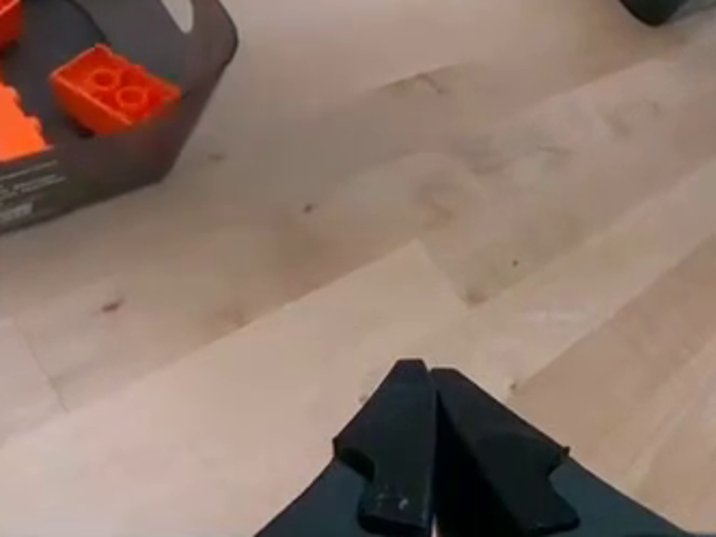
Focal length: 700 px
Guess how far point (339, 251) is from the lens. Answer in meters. 0.358 meters
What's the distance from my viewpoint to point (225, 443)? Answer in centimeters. 28.9 centimeters
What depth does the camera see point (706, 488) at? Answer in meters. 0.379 meters
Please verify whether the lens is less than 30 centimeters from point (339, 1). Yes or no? no
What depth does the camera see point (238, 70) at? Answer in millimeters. 389 millimeters
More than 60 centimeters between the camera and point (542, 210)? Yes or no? no
